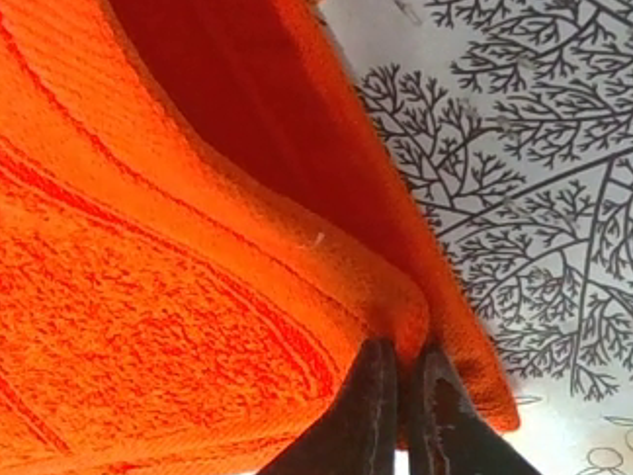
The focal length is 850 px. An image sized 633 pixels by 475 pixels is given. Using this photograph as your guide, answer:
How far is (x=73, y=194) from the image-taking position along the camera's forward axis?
147 mm

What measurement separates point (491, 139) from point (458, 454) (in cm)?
5.2

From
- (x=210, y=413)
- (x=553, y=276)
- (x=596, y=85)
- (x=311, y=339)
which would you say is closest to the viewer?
(x=596, y=85)

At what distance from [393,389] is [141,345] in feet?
0.23

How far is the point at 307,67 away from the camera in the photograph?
0.416 ft

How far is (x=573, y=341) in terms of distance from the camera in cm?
13.8

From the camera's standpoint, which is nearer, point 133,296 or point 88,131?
point 88,131

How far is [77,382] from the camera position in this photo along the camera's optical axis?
7.18 inches

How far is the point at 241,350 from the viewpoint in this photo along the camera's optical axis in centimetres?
16.2

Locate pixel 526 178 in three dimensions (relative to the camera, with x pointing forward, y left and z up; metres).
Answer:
(0.125, -0.032, 0.009)

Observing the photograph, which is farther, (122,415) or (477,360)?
(122,415)

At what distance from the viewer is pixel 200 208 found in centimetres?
13.7

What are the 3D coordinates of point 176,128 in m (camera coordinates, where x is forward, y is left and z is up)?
(0.125, 0.020, 0.016)

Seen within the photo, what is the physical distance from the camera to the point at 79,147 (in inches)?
5.36

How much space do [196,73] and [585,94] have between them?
0.192ft

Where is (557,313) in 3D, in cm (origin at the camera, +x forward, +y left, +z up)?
(13.6, -4.0, -1.3)

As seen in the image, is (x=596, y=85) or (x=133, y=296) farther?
(x=133, y=296)

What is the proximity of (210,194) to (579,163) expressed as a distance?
0.183 feet

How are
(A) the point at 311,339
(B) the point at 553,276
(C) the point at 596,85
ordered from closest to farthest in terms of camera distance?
1. (C) the point at 596,85
2. (B) the point at 553,276
3. (A) the point at 311,339

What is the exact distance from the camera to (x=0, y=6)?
123 mm

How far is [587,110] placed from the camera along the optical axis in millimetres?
115

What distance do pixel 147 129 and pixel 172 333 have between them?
51mm
